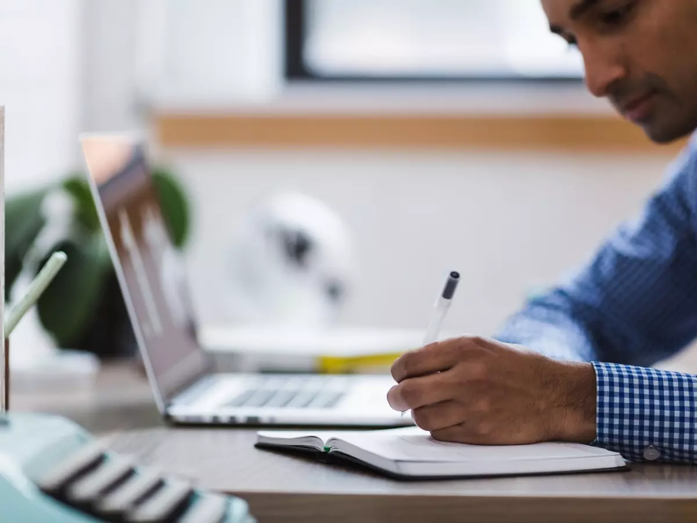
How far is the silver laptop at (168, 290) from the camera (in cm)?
144.9
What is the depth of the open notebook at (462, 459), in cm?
116.4
